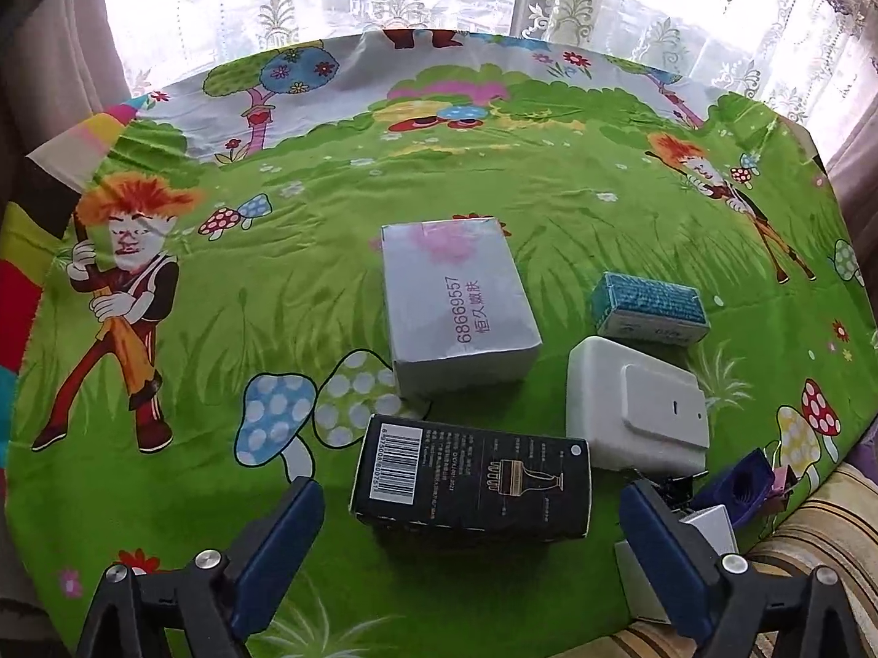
Prompt: Any idea how wide the black box at <473, 480> is? Answer in a sentence.
Response: The true width of the black box at <473, 480> is 3.8 cm.

Prompt: What is the distance between the camera and the black box at <473, 480>? Answer in a sentence.
Response: The black box at <473, 480> sits 12.7 cm from the camera.

Prompt: What's the depth to the small silver box at <712, 526>? Answer in a sentence.
Response: From the look of it, the small silver box at <712, 526> is 12.5 cm from the camera.

